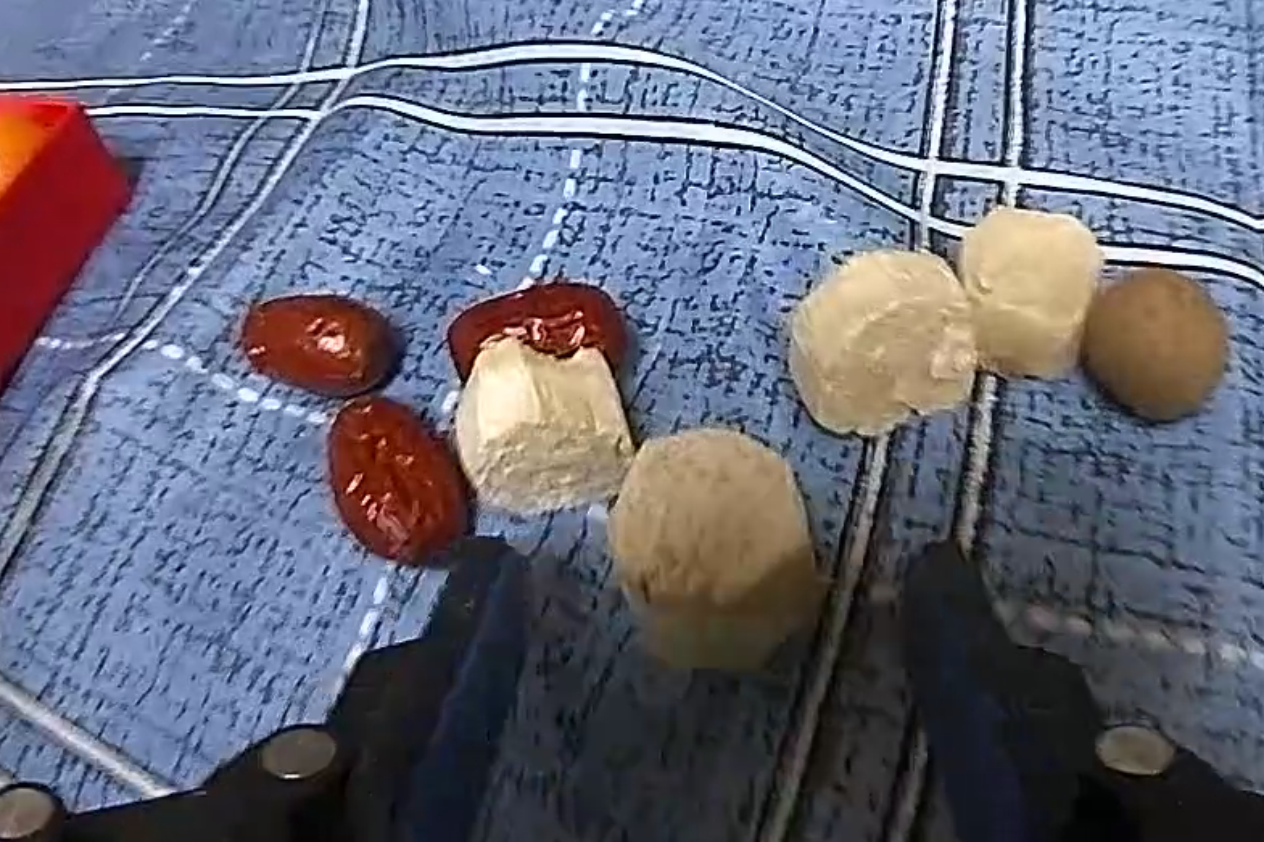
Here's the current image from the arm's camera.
Q1. Judging by the image, how wide do you think the rough beige chunk is in mm?
A1. 25

